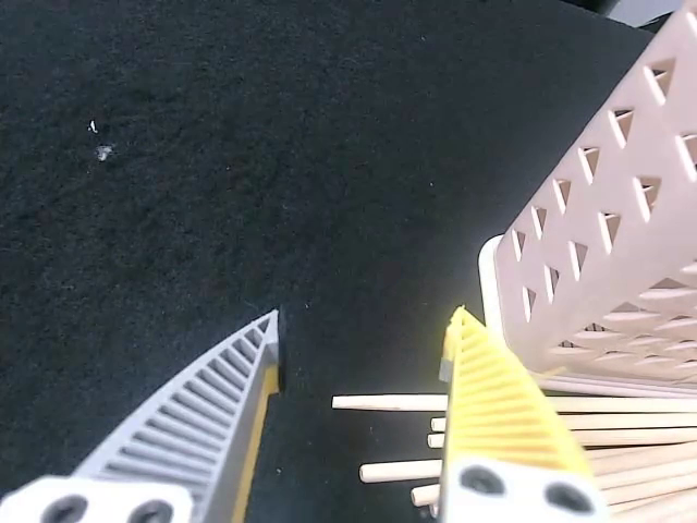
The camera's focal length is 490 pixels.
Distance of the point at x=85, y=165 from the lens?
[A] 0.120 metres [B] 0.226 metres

B

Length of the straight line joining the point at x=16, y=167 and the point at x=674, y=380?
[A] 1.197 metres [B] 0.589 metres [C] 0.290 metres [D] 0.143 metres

C

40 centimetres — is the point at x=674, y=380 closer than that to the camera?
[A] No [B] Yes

B

